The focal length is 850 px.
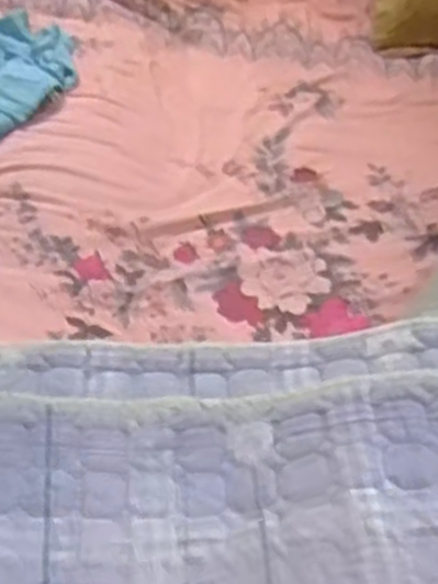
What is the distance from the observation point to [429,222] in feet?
4.73

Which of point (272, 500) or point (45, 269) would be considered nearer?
point (272, 500)

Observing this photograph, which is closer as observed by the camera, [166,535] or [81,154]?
[166,535]

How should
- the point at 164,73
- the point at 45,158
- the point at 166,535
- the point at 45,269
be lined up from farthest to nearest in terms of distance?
1. the point at 164,73
2. the point at 45,158
3. the point at 45,269
4. the point at 166,535

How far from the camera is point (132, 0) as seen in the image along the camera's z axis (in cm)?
168.8

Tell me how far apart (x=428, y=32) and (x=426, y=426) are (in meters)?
0.89

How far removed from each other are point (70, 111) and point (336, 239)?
506 mm

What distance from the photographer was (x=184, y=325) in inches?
50.82

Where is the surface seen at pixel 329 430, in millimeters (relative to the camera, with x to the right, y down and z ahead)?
(146, 184, 1128)

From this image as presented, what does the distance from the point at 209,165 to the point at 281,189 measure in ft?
0.42

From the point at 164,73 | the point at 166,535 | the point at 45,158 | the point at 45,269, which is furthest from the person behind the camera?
the point at 164,73

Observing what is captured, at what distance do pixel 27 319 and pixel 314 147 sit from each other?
0.61 meters

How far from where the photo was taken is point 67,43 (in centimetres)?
159.5

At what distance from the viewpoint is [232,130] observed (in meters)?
1.55

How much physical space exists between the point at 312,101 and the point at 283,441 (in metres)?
0.72

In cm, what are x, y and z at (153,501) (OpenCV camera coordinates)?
(-8.4, 27.0, 107.2)

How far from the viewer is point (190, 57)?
5.402 ft

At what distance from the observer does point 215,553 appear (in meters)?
1.02

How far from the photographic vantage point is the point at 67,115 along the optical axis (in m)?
1.50

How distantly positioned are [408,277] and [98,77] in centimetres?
65.2

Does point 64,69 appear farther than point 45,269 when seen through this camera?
Yes

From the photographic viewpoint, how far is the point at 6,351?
1.18 m

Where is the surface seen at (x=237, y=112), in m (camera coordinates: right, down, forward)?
(0.028, -0.308, 1.572)
